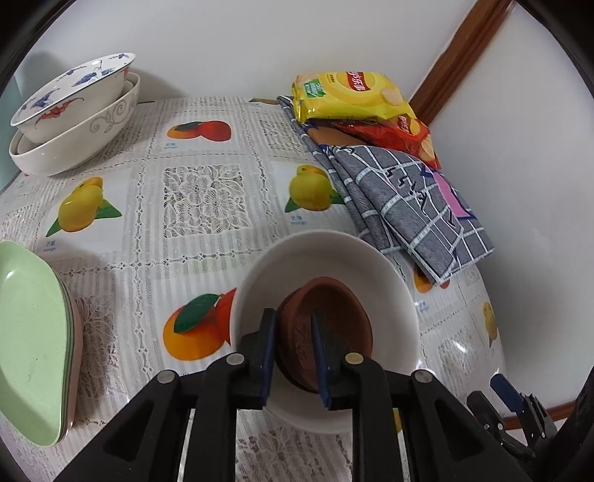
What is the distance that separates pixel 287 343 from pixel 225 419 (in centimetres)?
5.7

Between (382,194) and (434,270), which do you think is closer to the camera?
(434,270)

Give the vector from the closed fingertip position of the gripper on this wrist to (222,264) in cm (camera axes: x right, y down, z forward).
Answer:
(-5.5, -3.0, 4.3)

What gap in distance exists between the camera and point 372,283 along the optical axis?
0.15 metres

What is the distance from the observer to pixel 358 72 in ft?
0.85

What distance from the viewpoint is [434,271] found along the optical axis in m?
0.18

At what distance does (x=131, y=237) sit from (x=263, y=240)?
0.12 m

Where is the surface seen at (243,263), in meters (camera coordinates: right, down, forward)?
(-0.039, 0.004, 0.179)

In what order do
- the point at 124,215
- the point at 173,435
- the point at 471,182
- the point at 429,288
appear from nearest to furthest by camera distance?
the point at 173,435 → the point at 124,215 → the point at 429,288 → the point at 471,182

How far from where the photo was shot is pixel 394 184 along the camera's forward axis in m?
0.25

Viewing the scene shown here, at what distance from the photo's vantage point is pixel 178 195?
0.19 m

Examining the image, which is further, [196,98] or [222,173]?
[196,98]

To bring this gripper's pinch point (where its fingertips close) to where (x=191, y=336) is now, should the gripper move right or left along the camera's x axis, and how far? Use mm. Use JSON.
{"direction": "left", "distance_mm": 70}

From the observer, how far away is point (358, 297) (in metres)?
0.16

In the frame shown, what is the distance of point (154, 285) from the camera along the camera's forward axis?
147mm

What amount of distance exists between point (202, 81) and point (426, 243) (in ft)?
1.29

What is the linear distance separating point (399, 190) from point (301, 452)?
0.941 feet

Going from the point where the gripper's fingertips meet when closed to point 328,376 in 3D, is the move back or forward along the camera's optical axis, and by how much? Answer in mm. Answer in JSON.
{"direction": "back", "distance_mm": 66}

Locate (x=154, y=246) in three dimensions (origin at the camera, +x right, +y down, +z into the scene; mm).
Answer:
(-111, -10, 159)

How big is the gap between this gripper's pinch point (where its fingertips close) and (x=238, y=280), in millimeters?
61

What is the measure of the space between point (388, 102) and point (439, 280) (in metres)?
0.26

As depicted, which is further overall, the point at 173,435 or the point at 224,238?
the point at 224,238

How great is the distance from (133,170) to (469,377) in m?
0.46

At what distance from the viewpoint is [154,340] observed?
0.426 feet

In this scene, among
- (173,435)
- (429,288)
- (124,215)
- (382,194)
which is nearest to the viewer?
(173,435)

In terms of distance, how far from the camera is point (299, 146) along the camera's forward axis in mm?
280

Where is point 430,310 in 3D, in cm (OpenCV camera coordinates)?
(15.6, 6.0, 22.3)
